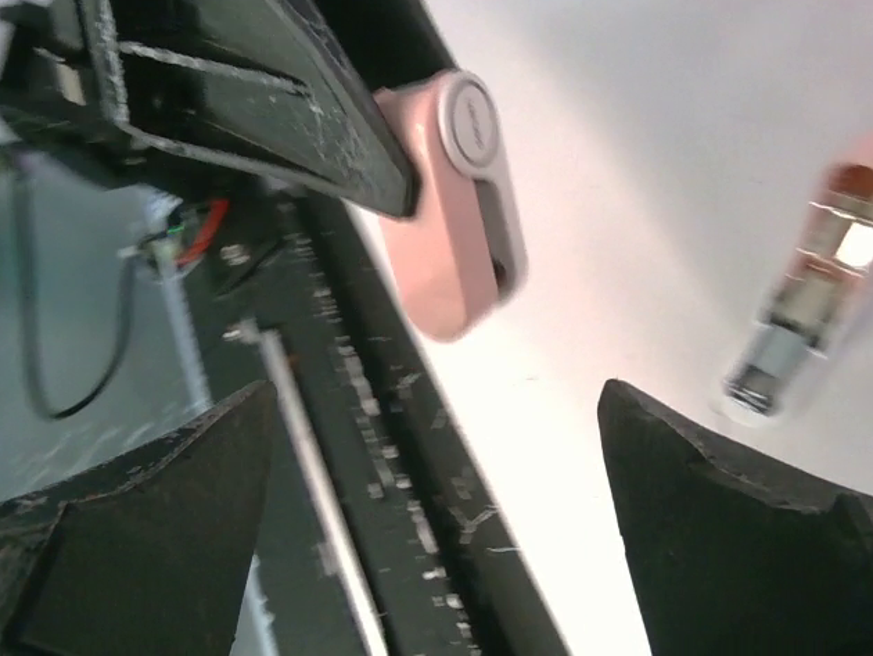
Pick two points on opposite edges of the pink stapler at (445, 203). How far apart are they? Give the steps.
True size ≈ 5.9 cm
Edge pixels: (422, 83), (470, 328)
Apparent size = √((470 − 422)² + (328 − 83)²) = 250 px
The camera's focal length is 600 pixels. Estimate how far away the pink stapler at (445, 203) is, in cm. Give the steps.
Depth = focal length × true size ÷ apparent size = 600 × 5.9 ÷ 250 = 14.2 cm
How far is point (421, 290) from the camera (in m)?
0.152
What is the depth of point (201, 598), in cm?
9.9
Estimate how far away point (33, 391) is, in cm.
53.7
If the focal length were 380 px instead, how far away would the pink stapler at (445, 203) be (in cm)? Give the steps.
Depth = focal length × true size ÷ apparent size = 380 × 5.9 ÷ 250 = 9.0 cm
